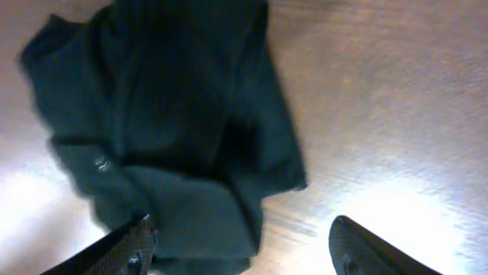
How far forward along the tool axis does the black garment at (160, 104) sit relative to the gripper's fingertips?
Approx. 10.9 cm.

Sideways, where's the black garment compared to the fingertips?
Left by 6.3 cm.

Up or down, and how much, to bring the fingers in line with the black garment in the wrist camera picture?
Up by 1.5 cm.

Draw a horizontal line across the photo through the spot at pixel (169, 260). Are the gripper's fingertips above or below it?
Above.

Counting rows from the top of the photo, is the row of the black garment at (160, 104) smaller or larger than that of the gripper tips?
Smaller.

